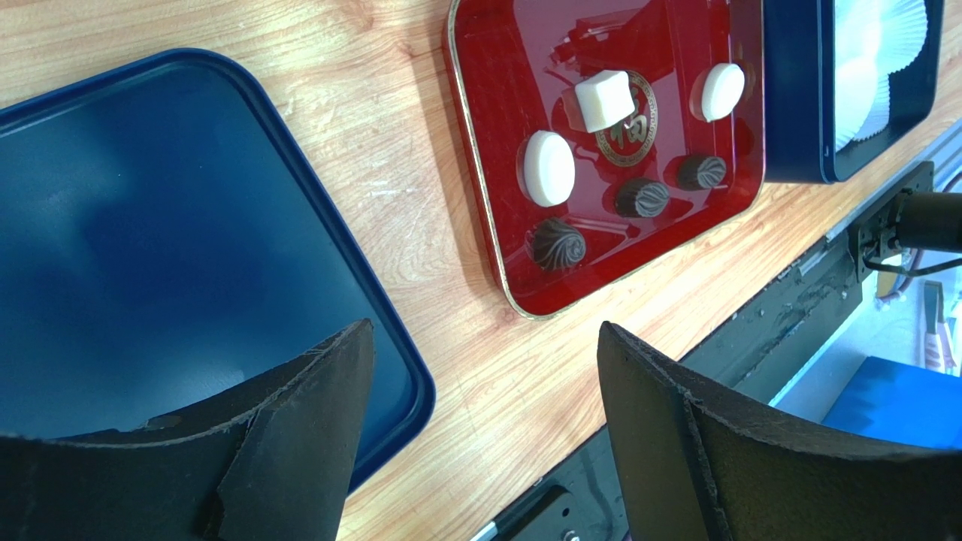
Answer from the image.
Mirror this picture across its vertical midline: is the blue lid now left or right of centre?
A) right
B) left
A) right
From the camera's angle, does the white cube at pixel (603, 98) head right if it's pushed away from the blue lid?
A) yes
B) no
A) yes
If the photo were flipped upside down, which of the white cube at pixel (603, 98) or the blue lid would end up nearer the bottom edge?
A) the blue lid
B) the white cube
B) the white cube
